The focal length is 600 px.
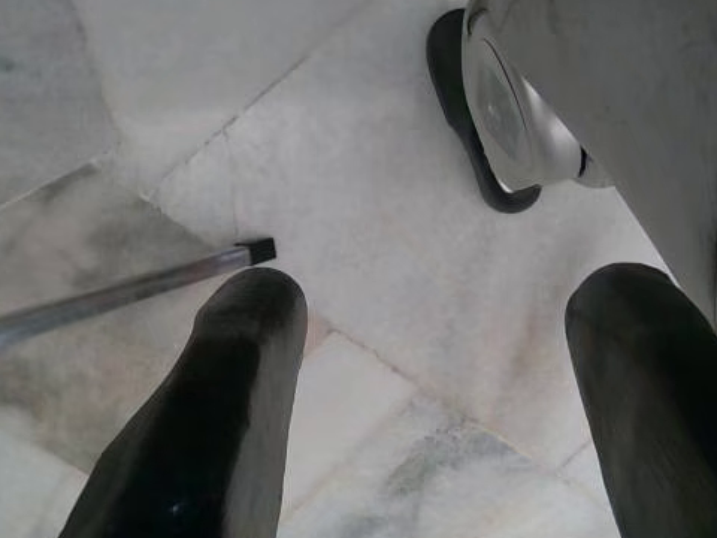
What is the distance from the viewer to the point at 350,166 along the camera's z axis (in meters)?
0.565

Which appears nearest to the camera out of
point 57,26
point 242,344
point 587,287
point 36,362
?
point 242,344

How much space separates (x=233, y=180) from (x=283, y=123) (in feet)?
0.231

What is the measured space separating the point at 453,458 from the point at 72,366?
0.402 meters

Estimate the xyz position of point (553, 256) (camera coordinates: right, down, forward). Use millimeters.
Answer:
(189, -12, 573)

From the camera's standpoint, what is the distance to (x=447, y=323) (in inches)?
23.48

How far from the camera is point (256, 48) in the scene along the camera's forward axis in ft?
1.782

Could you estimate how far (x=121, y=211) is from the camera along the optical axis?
23.01 inches

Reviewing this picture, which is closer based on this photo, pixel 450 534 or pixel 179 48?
pixel 179 48

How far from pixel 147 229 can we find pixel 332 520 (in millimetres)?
364

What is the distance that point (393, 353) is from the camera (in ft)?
1.992

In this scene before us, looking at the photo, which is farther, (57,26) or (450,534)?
(450,534)

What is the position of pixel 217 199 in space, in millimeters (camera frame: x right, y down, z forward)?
(-130, -65, 579)

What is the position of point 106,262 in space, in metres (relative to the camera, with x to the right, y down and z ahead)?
(-0.240, -0.006, 0.597)

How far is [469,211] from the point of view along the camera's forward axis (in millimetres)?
568

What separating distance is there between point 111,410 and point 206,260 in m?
0.221

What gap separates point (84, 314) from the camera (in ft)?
1.468

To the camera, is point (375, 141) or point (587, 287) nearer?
point (587, 287)

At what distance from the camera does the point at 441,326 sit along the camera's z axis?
59.8 centimetres

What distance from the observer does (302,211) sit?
578 mm

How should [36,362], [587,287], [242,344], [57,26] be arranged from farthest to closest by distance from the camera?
1. [36,362]
2. [57,26]
3. [587,287]
4. [242,344]

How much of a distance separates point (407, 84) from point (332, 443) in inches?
14.43

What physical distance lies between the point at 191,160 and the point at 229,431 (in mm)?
538
